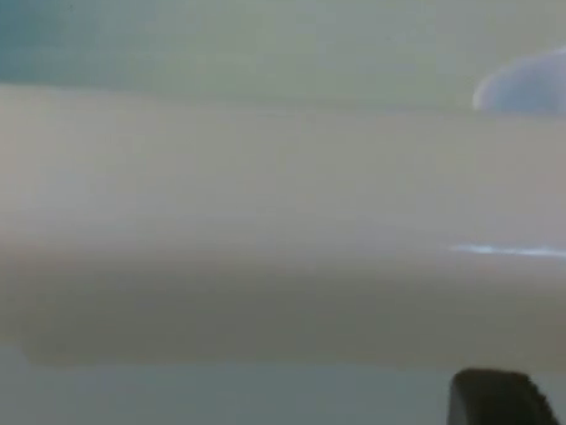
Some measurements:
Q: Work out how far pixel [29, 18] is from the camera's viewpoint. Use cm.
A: 40.9 cm
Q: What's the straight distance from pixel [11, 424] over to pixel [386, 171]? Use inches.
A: 3.1 in
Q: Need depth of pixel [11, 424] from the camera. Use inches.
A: 6.6 in
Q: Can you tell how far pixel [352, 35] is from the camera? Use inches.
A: 16.3 in
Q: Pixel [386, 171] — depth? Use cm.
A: 11.8 cm
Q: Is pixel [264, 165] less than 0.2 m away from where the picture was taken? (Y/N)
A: Y
